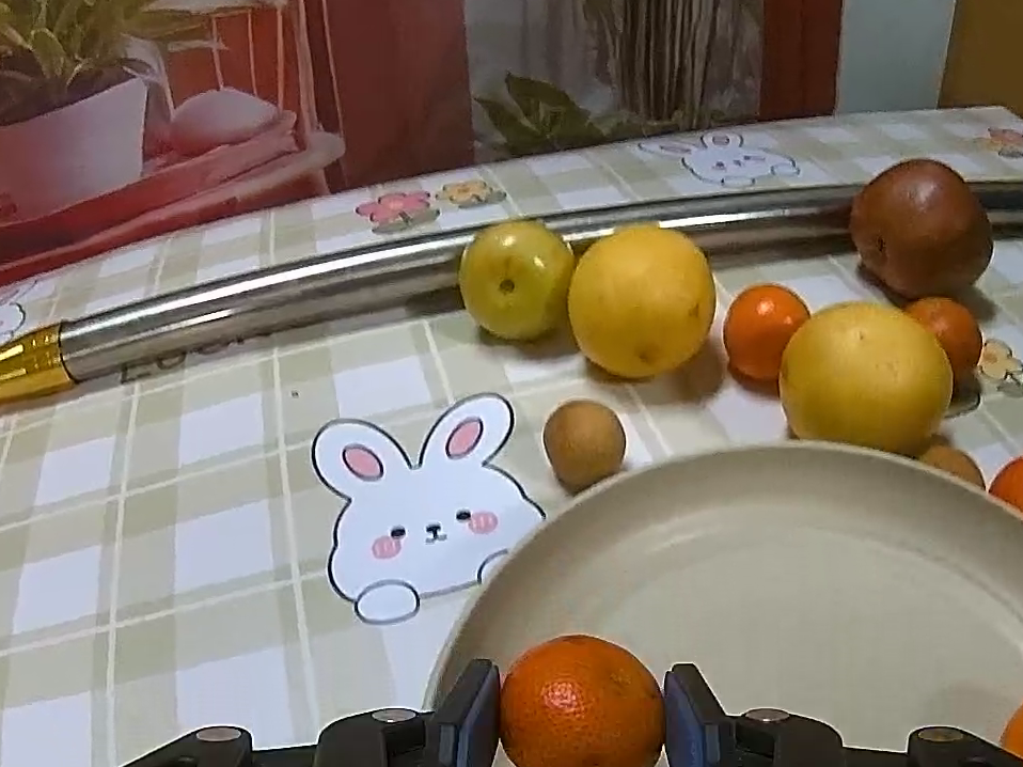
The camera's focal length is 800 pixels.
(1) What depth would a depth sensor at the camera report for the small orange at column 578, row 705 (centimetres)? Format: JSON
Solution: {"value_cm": 14.3}
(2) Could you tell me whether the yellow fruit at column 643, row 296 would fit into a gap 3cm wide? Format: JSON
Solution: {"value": false}
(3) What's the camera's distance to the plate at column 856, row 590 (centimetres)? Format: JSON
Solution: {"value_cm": 22.4}
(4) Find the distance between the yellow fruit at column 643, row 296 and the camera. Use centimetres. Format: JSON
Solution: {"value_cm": 27.1}
